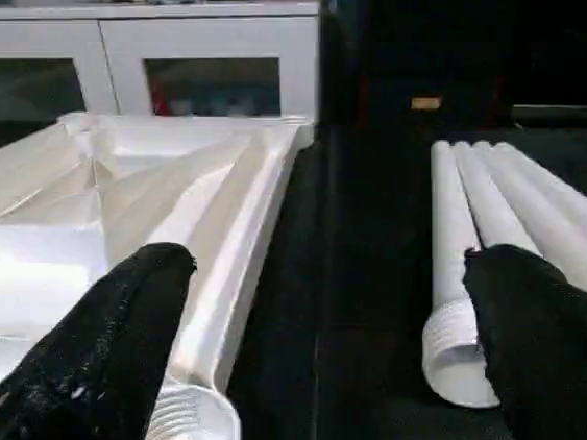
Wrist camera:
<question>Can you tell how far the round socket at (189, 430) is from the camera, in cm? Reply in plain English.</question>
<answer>The round socket at (189, 430) has a depth from the camera of 24 centimeters.</answer>
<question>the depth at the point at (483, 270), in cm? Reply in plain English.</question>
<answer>The camera is separated from the point at (483, 270) by 9 centimeters.</answer>
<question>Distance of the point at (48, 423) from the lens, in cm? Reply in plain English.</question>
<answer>The point at (48, 423) lies at roughly 6 centimeters from the camera.</answer>
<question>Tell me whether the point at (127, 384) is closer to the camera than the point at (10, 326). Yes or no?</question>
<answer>Yes.</answer>
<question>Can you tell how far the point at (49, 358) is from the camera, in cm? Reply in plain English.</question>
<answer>The point at (49, 358) lies at roughly 6 centimeters from the camera.</answer>
